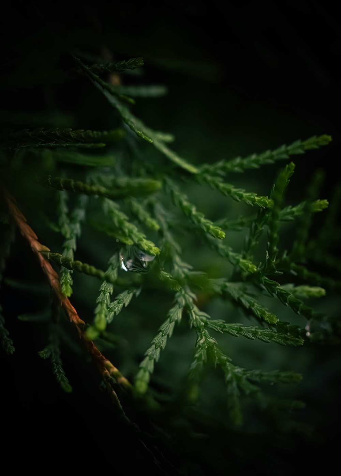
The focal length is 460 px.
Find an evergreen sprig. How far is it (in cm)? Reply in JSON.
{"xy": [267, 155], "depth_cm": 7.1}
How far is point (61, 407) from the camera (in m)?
0.088
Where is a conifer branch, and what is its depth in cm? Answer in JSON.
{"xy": [61, 297], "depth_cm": 6.4}
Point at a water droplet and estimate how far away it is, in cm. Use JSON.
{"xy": [135, 260], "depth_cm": 6.6}
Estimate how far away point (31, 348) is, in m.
0.093
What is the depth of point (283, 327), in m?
0.061
